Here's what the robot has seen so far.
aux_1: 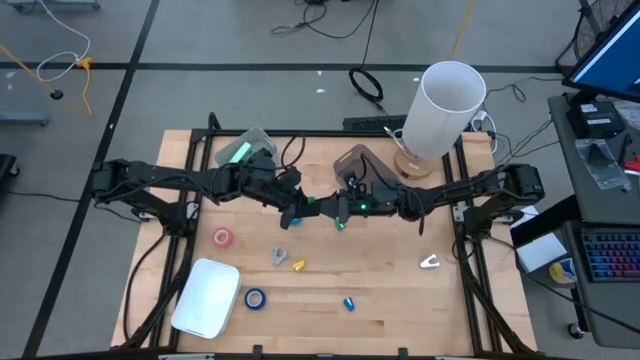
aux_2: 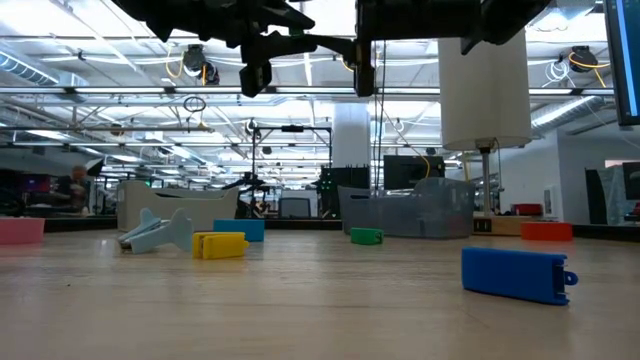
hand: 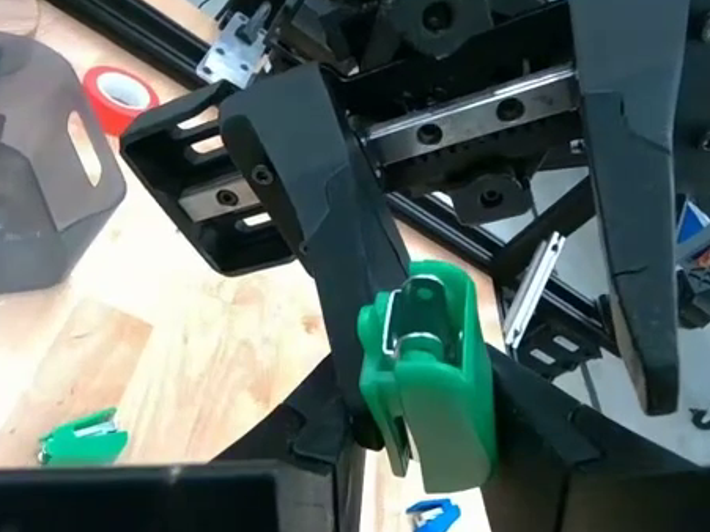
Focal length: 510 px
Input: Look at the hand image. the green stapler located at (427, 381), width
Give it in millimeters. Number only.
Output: 21
